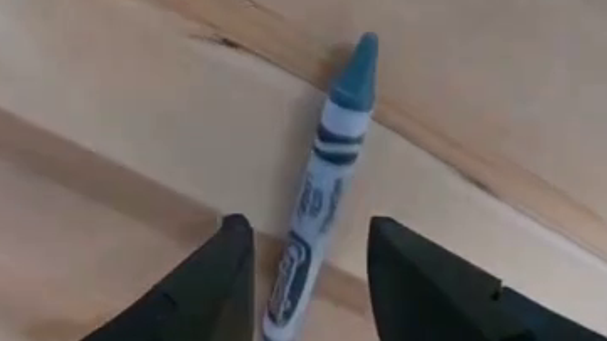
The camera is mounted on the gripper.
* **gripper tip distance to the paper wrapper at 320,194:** 0.9 cm
